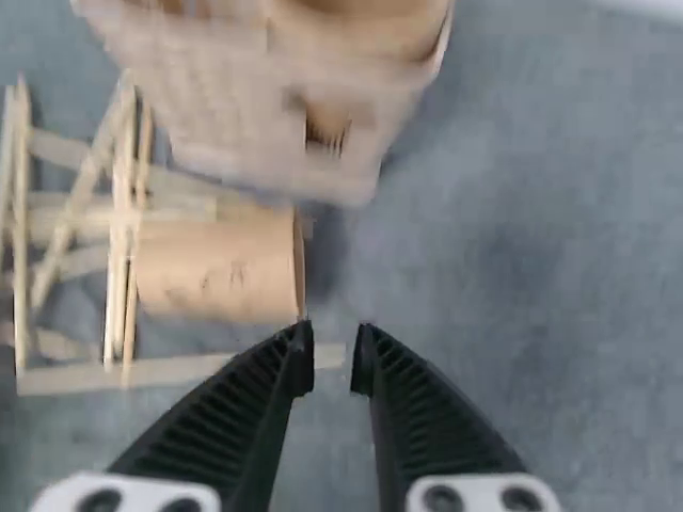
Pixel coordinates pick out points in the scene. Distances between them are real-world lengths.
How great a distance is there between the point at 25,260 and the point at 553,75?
0.388 metres

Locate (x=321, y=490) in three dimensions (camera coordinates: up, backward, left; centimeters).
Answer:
(-14.2, -29.4, 1.9)

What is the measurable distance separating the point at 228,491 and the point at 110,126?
307 mm

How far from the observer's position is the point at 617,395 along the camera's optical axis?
32.3 centimetres

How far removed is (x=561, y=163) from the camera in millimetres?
351

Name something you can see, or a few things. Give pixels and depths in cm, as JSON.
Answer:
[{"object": "basket", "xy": [267, 96], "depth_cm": 22.1}]

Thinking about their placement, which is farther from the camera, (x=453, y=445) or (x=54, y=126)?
(x=54, y=126)

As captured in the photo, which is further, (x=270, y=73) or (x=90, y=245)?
(x=90, y=245)

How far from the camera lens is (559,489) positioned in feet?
1.015

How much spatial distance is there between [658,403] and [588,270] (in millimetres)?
100

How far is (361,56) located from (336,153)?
9.0 cm

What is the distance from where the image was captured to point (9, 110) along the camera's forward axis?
31.6 centimetres

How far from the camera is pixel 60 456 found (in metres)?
0.283

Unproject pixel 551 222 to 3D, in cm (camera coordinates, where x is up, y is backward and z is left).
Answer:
(2.4, -34.1, -14.1)

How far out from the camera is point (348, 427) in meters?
0.302

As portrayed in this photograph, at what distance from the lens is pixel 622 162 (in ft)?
1.167

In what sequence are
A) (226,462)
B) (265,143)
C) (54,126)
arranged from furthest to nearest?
(54,126)
(265,143)
(226,462)

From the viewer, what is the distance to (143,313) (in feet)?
0.992
